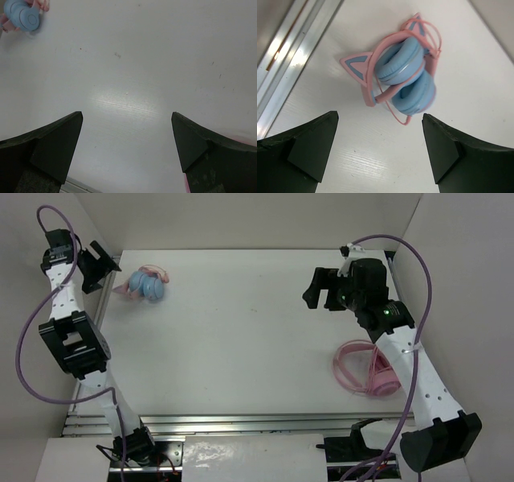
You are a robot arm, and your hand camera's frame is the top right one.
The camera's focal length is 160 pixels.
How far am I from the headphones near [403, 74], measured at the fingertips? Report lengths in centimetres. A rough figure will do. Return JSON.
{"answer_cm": 11}
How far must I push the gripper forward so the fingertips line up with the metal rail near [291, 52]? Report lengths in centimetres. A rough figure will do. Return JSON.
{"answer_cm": 13}
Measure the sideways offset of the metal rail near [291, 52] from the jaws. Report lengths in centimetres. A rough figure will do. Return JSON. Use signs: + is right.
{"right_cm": -14}
